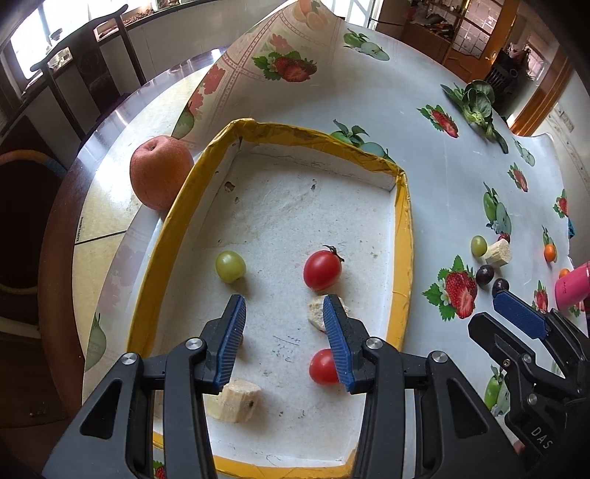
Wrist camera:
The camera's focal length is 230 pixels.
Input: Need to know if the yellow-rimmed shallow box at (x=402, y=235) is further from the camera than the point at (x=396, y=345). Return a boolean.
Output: True
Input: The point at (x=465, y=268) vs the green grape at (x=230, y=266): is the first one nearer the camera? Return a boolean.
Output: False
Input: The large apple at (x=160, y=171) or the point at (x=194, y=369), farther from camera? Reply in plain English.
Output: The large apple at (x=160, y=171) is the farther one.
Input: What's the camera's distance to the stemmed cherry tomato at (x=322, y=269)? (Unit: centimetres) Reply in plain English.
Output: 17.2 cm from the camera.
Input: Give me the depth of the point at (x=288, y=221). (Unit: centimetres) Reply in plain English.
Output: Somewhere near 21.4 cm.
